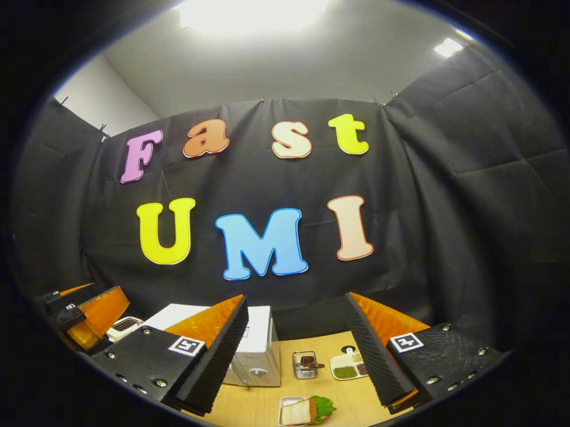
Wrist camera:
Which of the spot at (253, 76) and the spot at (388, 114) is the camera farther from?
The spot at (253, 76).
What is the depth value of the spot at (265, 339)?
38.1 centimetres.
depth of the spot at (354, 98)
99.2 centimetres.
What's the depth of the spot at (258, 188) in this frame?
77.2 centimetres.
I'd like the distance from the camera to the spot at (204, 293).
67.6 centimetres.
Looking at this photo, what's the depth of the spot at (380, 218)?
77.4 centimetres.
